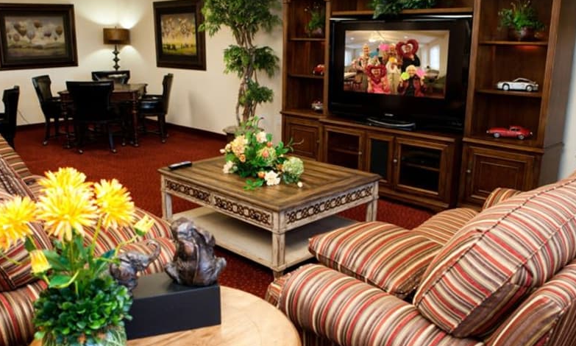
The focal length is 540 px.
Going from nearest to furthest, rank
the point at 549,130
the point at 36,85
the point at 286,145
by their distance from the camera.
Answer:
the point at 549,130
the point at 286,145
the point at 36,85

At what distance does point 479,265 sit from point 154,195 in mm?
3944

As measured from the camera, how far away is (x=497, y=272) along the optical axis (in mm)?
1467

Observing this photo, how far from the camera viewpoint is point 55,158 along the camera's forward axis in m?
6.50

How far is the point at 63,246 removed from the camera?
4.20ft

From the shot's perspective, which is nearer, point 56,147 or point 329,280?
point 329,280

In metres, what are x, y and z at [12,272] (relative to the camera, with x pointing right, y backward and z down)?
(-0.89, -1.70, 0.32)

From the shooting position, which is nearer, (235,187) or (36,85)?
(235,187)

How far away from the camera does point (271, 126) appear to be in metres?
6.92

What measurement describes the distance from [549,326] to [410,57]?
3707mm

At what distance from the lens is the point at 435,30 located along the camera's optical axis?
4.56m

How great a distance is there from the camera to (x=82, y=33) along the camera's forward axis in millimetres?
8800

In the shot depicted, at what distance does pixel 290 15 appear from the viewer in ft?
18.9

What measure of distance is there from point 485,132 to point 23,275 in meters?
3.91

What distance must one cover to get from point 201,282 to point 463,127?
342cm

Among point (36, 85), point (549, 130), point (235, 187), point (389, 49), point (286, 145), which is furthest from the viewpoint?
point (36, 85)

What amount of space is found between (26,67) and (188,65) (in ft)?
8.74

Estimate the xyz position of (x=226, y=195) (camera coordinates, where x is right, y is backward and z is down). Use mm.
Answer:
(-393, -3432, 144)

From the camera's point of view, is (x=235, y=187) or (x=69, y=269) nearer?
(x=69, y=269)

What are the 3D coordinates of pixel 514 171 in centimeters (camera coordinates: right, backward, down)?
(172, -416, -1)

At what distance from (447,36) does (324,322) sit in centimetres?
335

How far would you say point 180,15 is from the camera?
25.7 feet

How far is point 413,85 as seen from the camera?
4826mm
